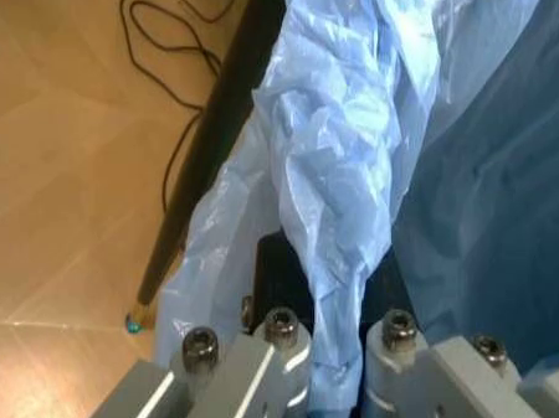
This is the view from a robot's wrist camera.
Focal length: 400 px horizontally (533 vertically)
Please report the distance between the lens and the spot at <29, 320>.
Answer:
Close to 28.7 in.
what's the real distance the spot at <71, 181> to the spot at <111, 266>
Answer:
That's roughly 6.4 in.
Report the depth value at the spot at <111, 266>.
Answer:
32.4 in, roughly.
